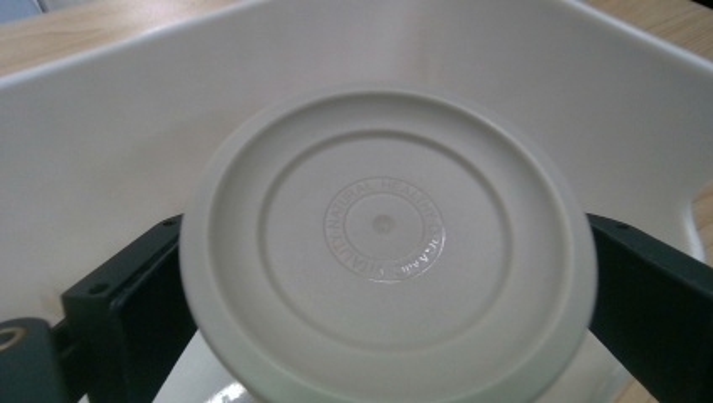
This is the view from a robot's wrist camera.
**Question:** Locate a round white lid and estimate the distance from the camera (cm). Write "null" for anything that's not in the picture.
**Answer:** (x=387, y=244), 7 cm

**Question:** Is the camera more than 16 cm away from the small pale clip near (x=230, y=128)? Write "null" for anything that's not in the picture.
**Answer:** null

